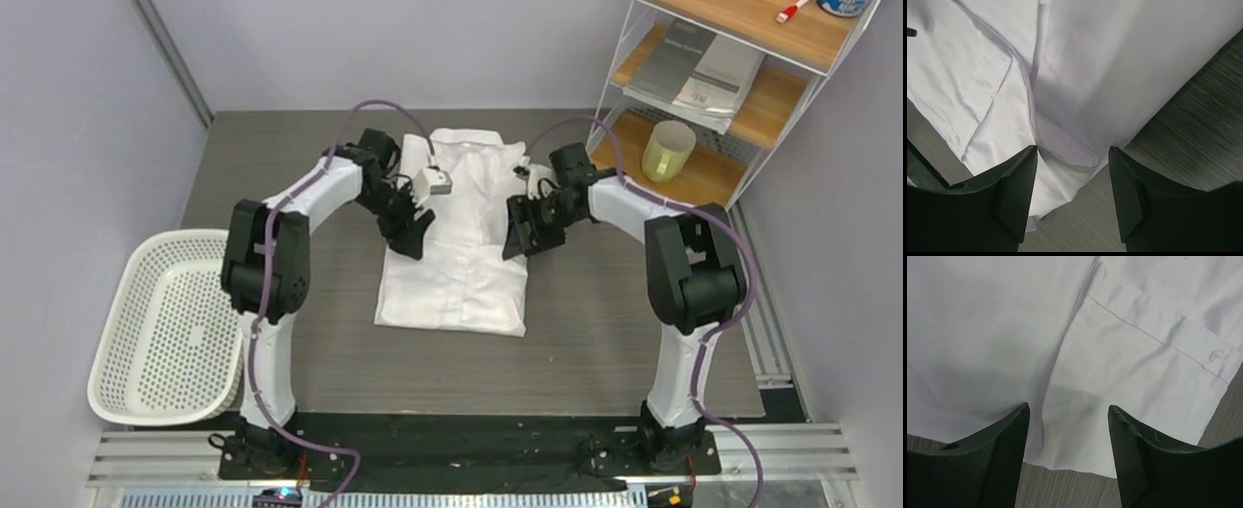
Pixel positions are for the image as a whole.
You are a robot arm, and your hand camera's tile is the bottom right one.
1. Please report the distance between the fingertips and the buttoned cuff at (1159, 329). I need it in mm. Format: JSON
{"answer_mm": 97}
